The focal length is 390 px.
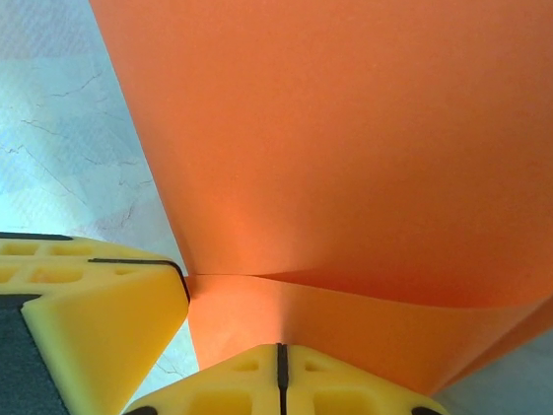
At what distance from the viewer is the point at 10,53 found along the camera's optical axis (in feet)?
0.499

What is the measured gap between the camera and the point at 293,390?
67 mm

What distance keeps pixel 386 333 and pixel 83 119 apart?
0.380ft

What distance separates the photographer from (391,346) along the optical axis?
0.072m

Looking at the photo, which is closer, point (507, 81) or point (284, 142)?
point (507, 81)

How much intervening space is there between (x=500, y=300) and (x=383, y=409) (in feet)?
0.082

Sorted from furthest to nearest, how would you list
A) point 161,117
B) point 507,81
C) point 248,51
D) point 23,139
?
point 23,139 > point 161,117 > point 248,51 > point 507,81

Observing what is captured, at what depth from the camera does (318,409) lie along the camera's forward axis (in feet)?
0.226

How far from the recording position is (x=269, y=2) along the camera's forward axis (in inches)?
2.54

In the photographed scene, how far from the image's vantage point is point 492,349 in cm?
5.9

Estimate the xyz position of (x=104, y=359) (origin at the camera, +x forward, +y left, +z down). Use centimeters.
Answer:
(8.1, 3.6, 3.2)

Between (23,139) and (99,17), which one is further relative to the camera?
(23,139)

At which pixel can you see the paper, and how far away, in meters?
[363, 131], 0.061 meters

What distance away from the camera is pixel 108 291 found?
0.273 ft

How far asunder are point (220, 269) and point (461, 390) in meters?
0.060

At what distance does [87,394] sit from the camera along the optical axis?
3.05 inches

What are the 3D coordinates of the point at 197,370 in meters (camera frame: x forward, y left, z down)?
(0.140, 0.029, 0.060)

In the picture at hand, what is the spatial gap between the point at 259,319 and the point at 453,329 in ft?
0.159
